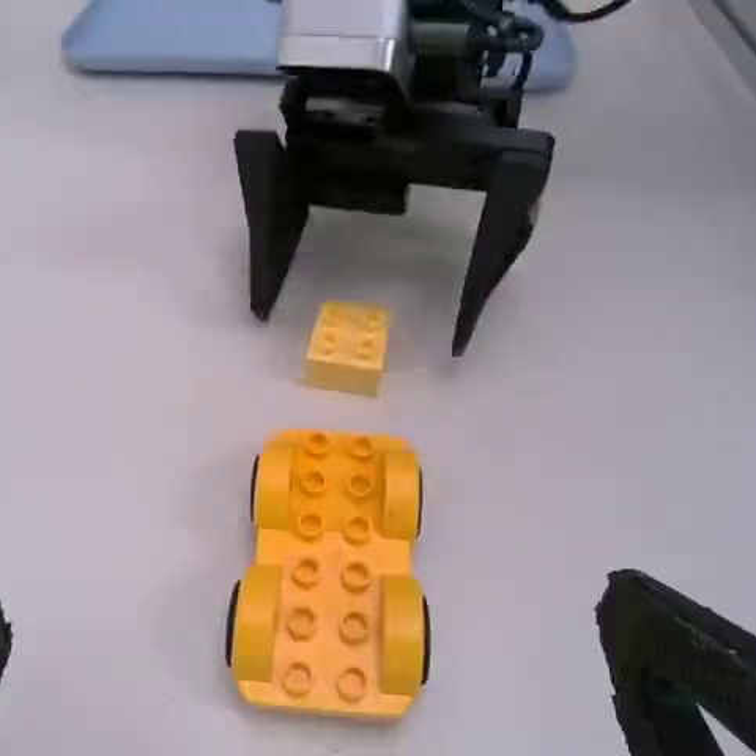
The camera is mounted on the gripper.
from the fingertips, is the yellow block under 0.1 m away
no
